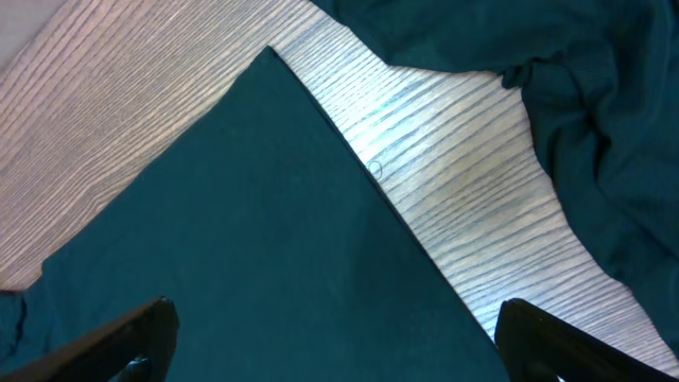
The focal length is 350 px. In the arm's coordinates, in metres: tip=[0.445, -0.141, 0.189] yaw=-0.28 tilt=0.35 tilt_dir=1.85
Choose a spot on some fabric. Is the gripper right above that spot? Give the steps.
Fabric: pixel (586, 51)
Where the gripper would land: (382, 202)
Gap right in the picture ≈ 0.129 m
Gap up in the picture ≈ 0.107 m
Picture right, in the arm's axes = (cos(yaw), sin(yaw)) = (cos(-0.28), sin(-0.28)) = (0.961, -0.276)
Picture up, in the arm's axes = (-sin(yaw), cos(yaw)) = (0.276, 0.961)
Move = gap right * picture right + gap up * picture up = 0.129 * (0.961, -0.276) + 0.107 * (0.276, 0.961) = (0.154, 0.067) m
New position = tip + move = (0.445, -0.141) + (0.154, 0.067) = (0.599, -0.074) m
Length of the move = sqrt(0.154^2 + 0.067^2) = 0.168 m
Lined up (within 0.02 m)? 0.168 >= 0.02, so no
